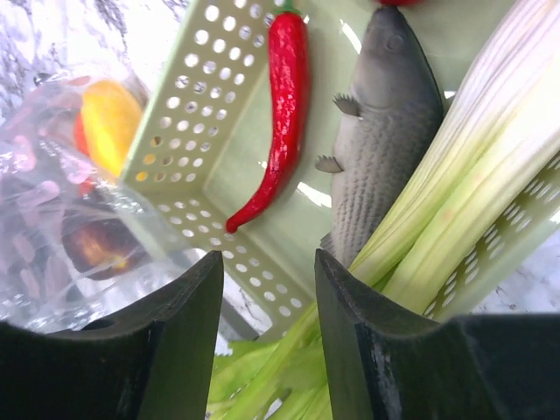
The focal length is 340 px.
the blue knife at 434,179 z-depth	Not in this picture.
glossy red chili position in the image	282,109
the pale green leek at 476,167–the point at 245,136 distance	7.1in.
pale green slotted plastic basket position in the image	188,105
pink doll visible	False.
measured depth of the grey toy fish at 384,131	7.4in.
